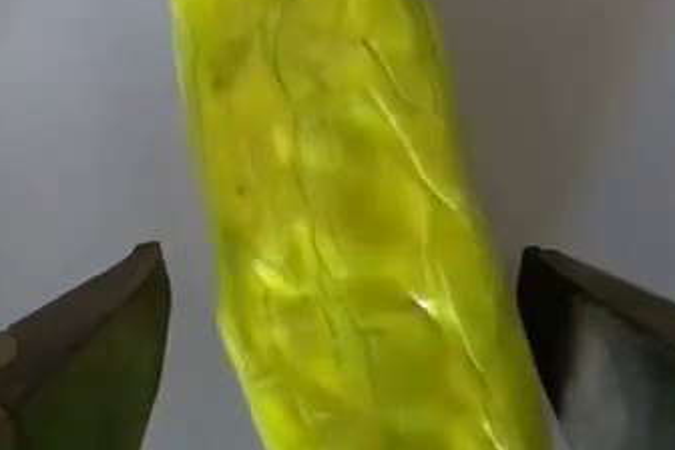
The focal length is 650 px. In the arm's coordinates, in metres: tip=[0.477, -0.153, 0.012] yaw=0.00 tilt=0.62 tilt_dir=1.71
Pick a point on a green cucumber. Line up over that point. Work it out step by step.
Green cucumber: pixel (334, 197)
Going straight down, the gripper lands at: (349, 275)
Offset right in the image ≈ -0.002 m
Offset up in the image ≈ 0.009 m
Image right, in the arm's axes = (cos(yaw), sin(yaw)) = (cos(0.00), sin(0.00)) = (1.000, 0.000)
Image up, in the arm's axes = (-sin(yaw), cos(yaw)) = (0.000, 1.000)
Move = offset right * image right + offset up * image up = -0.002 * (1.000, 0.000) + 0.009 * (0.000, 1.000) = (-0.002, 0.009) m
Target = tip + move = (0.477, -0.153) + (-0.002, 0.009) = (0.475, -0.144) m
Length of the move = sqrt((-0.002)^2 + 0.009^2) = 0.009 m
Lined up already (within 0.02 m)? 0.009 < 0.02, so yes
